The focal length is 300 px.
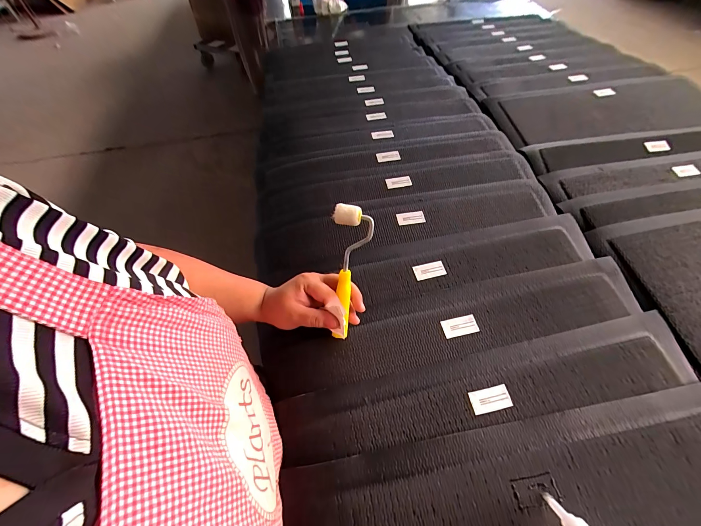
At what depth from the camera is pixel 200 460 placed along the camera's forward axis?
0.688ft

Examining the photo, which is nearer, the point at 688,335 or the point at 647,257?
the point at 688,335

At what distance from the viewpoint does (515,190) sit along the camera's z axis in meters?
0.578

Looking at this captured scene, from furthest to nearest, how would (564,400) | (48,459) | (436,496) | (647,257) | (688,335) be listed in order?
(647,257) → (688,335) → (564,400) → (436,496) → (48,459)

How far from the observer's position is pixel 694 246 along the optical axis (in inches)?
19.69

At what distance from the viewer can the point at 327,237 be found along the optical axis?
0.533 m

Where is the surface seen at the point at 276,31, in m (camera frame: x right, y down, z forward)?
(-0.371, -1.166, 1.502)

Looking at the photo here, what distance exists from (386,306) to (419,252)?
0.114 meters

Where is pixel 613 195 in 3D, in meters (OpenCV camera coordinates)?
(0.513, -0.132, 0.581)

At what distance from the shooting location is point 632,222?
0.538 meters

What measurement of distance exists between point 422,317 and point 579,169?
509mm

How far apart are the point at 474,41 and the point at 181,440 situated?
150.3 cm

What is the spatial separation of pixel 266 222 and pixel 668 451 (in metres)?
0.644

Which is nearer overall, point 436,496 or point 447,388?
point 436,496

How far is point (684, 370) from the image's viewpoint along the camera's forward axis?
1.277 ft

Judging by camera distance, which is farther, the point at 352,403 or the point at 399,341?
the point at 399,341

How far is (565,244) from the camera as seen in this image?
1.639 ft

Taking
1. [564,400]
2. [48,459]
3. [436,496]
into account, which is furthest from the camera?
[564,400]

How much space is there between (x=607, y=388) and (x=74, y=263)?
0.578 meters

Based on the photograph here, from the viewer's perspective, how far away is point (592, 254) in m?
0.507

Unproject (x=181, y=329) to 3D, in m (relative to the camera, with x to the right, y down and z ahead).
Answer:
(-0.145, 0.057, 0.255)

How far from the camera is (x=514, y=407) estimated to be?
367 millimetres

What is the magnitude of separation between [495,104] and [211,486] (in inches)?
36.33
